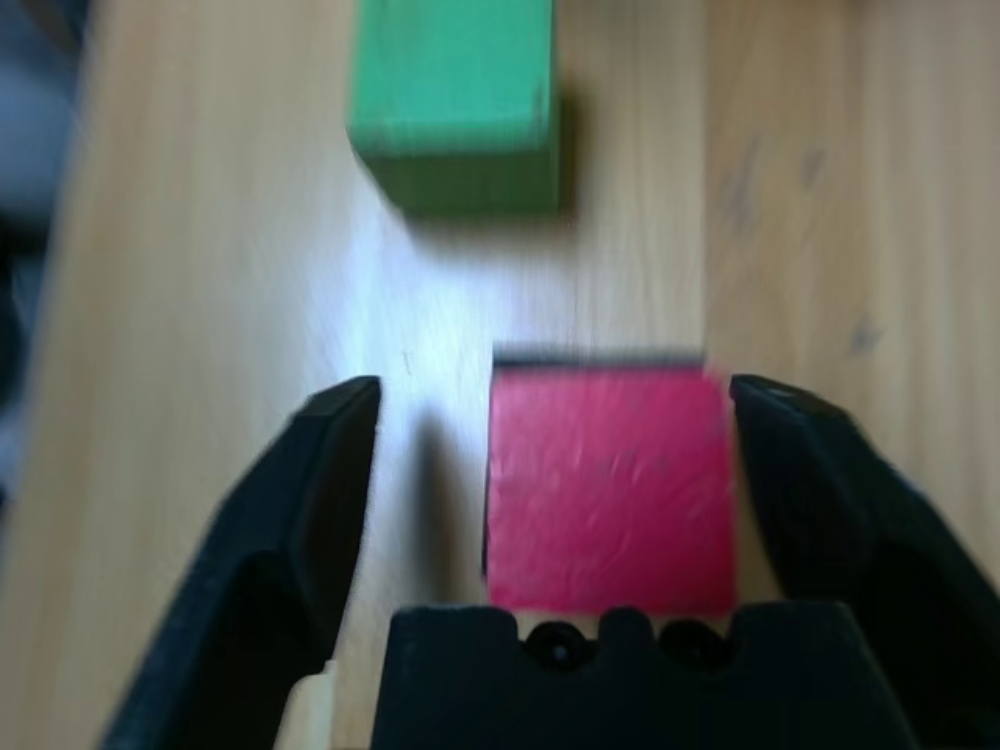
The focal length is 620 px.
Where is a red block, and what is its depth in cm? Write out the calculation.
Pixel: (610, 492)
Opposite edges: (488, 491), (732, 491)
Size in pixels = 732 - 488 = 244 px
Real size ~ 4.2 cm
Depth = focal length * real size / size in pixels = 620 * 4.2 / 244 = 10.7 cm
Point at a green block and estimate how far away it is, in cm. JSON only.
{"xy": [453, 128], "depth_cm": 12.5}
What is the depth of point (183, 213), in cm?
16.7
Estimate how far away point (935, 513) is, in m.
0.077
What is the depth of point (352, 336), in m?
0.155
